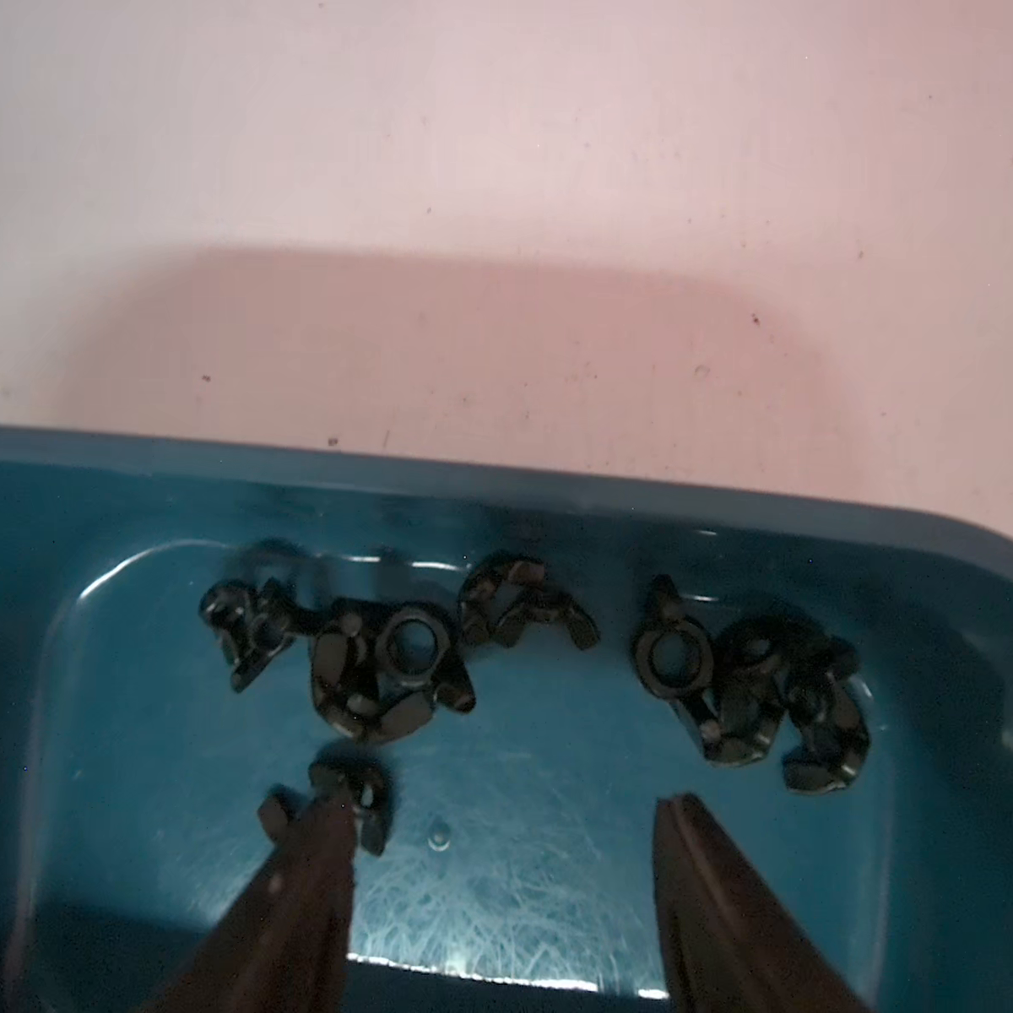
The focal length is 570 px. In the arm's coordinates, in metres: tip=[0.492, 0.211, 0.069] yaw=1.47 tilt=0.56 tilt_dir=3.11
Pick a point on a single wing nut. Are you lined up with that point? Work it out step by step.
Single wing nut: at (362, 788)
Spot straight below the gripper: (528, 732)
Error right in the picture ~ -0.043 m
Error up in the picture ~ -0.013 m
Picture right, in the arm's axes = (cos(yaw), sin(yaw)) = (cos(1.47), sin(1.47)) = (0.101, 0.995)
Picture up, in the arm's axes = (-sin(yaw), cos(yaw)) = (-0.995, 0.101)
Move = error right * picture right + error up * picture up = -0.043 * (0.101, 0.995) + (-0.013) * (-0.995, 0.101) = (0.009, -0.044) m
Target = tip + move = (0.492, 0.211) + (0.009, -0.044) = (0.501, 0.167) m
Distance to move = sqrt(0.009**2 + (-0.044)**2) = 0.045 m
Lined up (within 0.02 m)? 0.045 >= 0.02, so no
